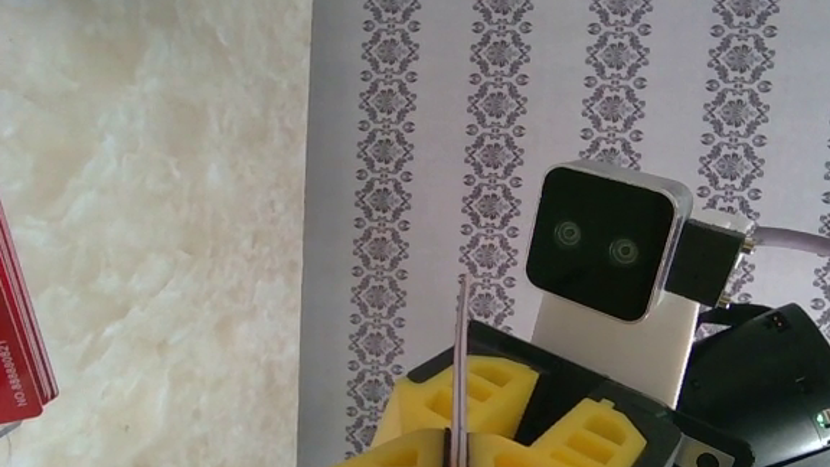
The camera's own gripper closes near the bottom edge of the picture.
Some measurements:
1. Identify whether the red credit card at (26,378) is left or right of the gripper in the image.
To bring the tool in line with the red credit card at (26,378), nudge it left.
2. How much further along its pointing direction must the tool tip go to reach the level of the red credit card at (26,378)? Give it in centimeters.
Only counting the approach direction, the red credit card at (26,378) is forward of the fingertip plane by 8.8 cm.
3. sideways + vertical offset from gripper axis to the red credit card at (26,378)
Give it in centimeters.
To line the gripper up with the red credit card at (26,378) in its own frame, it should move 15.1 cm left and 5.4 cm down.
